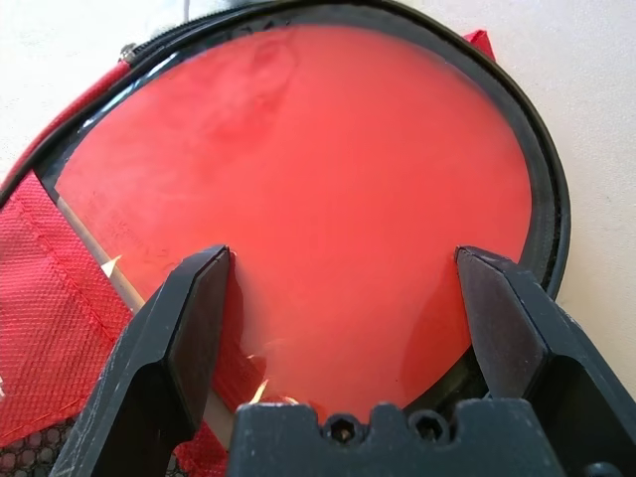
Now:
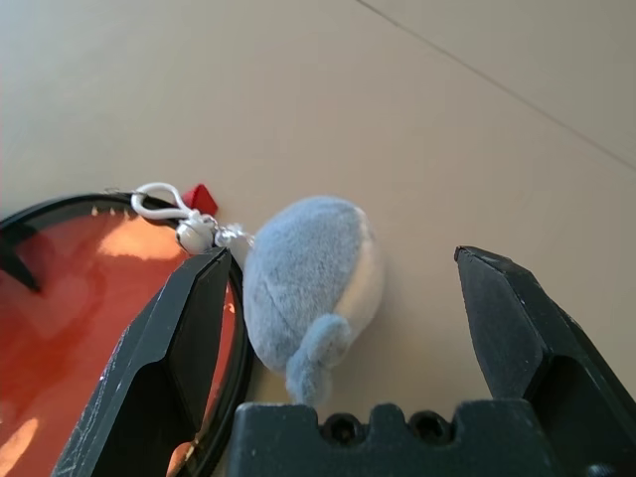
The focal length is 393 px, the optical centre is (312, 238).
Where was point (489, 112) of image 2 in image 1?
out of view
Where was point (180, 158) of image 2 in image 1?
out of view
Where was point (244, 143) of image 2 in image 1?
out of view
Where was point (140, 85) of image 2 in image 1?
out of view
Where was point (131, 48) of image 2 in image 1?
out of view
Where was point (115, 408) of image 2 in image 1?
on the gripper
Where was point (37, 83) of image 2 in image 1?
out of view
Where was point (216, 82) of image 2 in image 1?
out of view
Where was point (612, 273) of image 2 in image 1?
out of view
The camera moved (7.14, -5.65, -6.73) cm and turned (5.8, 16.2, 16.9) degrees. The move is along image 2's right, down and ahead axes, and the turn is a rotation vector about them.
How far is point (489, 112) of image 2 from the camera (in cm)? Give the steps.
In image 1: out of view, so can't triangulate
Estimated depth ≈ 32.5 cm
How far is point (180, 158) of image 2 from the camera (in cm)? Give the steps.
In image 1: out of view, so can't triangulate
Estimated depth ≈ 26.6 cm
